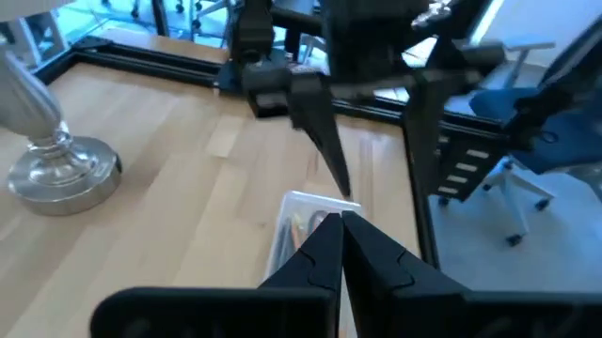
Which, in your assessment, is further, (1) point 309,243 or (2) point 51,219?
(2) point 51,219

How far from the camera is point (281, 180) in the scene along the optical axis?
519mm

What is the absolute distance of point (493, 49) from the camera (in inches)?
8.40

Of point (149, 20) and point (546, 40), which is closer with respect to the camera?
point (546, 40)

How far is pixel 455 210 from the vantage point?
5.348ft

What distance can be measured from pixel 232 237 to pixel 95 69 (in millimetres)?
518

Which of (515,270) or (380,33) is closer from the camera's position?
(380,33)

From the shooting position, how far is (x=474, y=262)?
56.83 inches

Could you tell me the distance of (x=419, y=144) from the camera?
0.223 metres

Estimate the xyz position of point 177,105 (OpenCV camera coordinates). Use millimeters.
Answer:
(-255, -135, 612)

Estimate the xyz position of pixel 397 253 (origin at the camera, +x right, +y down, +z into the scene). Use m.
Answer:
(0.022, 0.019, 0.071)

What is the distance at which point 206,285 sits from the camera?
15.07 inches

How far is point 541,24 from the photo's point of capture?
2478 millimetres

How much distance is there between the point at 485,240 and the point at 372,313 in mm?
1751

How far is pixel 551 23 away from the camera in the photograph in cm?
244.8

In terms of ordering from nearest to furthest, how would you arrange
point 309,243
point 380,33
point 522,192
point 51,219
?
point 309,243
point 380,33
point 51,219
point 522,192

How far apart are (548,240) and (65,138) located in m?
2.043

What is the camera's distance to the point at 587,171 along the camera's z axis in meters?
1.363

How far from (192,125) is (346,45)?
0.438 m

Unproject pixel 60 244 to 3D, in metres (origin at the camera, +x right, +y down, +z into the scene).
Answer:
(-0.313, 0.093, 0.388)

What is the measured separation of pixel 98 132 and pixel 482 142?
2.515ft

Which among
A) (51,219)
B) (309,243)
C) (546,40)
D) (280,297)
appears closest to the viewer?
(280,297)

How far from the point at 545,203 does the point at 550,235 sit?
8.15 inches
